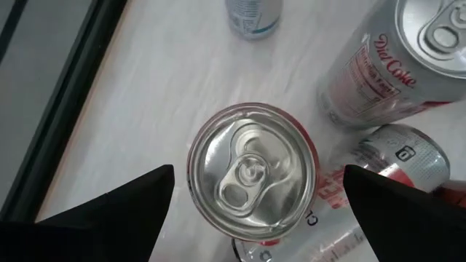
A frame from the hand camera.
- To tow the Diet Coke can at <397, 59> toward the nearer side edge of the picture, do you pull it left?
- no
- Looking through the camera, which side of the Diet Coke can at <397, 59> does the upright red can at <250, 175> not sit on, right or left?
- right
